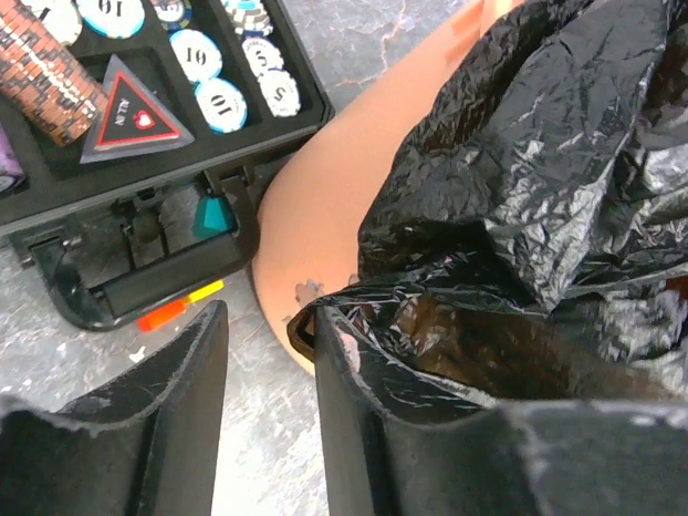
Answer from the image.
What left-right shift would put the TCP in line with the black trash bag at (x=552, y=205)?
right: 7.0 centimetres

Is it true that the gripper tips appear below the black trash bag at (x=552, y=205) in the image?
yes

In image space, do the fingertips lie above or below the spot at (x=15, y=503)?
above

